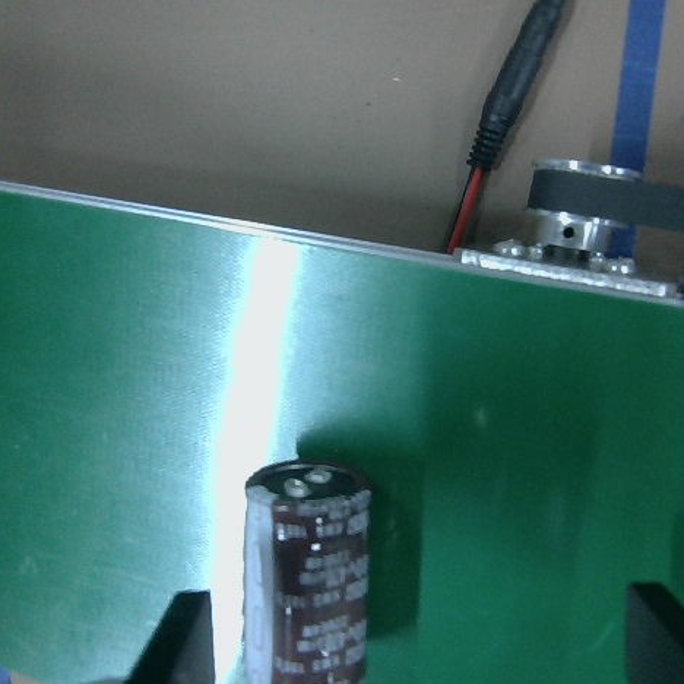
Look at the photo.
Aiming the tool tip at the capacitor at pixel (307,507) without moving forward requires 1.0in to the left and 1.0in up.
